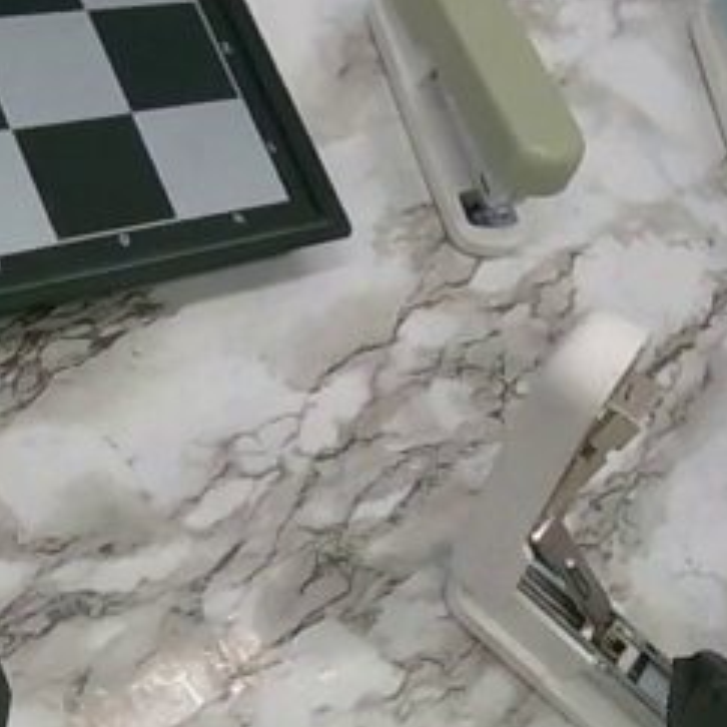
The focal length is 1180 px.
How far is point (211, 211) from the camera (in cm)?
33.5
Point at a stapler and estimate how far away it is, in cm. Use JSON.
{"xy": [497, 136], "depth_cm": 35.8}
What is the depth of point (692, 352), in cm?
42.1
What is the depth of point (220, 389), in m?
0.342
